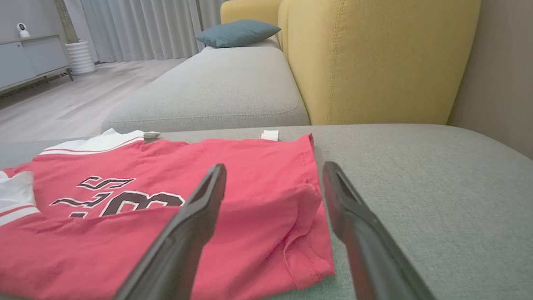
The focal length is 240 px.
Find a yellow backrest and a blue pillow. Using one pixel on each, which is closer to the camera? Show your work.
Yellow backrest: pixel (381, 14), depth ≈ 43.6 cm
Blue pillow: pixel (237, 33), depth ≈ 156.5 cm
Comparison: 43.6 < 156.5
Answer: yellow backrest
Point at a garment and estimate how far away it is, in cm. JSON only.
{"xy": [55, 235], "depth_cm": 20.9}
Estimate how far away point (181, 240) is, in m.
0.07
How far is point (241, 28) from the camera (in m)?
1.63
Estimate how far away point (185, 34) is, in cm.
339.4
